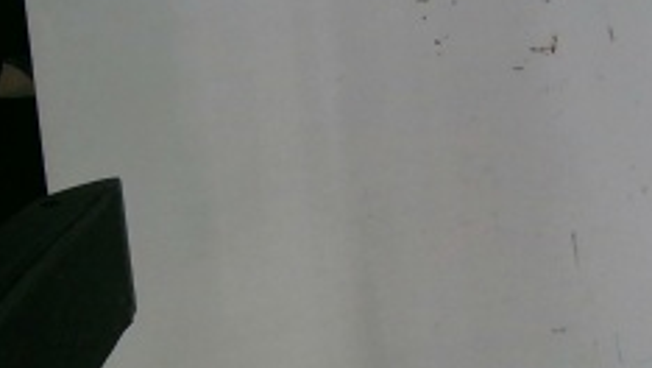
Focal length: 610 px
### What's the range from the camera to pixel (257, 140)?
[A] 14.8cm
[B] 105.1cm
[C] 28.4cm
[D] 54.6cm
[C]

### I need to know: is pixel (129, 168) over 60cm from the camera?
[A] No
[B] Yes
[A]

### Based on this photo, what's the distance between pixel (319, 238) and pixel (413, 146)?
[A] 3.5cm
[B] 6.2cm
[B]

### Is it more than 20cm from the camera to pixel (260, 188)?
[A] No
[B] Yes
[B]

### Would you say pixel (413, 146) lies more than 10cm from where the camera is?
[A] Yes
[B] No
[A]

